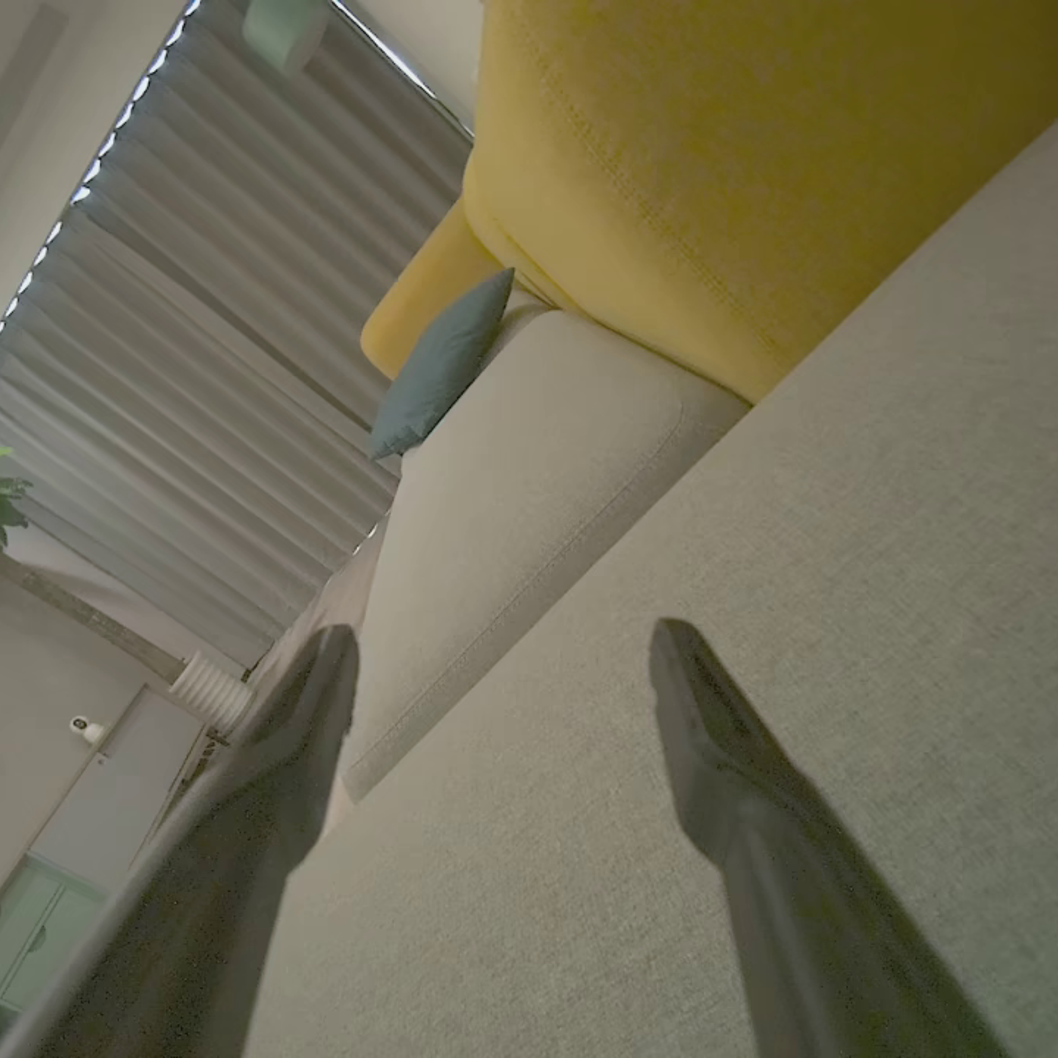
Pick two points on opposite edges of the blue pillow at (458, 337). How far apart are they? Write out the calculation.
Actual span ≈ 50.8 cm
Opposite edges: (390, 454), (496, 274)
Span in pixels = √((496 - 390)² + (454 - 274)²) = 209 px
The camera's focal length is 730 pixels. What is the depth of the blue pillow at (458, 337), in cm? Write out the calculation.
Distance = focal length · actual span / span in pixels = 730 · 50.8 / 209 = 177.4 cm
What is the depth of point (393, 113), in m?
3.253
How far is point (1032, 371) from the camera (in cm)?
25.9
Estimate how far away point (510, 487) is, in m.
0.788
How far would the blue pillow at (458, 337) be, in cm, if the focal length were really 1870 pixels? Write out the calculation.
Distance = focal length · actual span / span in pixels = 1870 · 50.8 / 209 = 454.5 cm
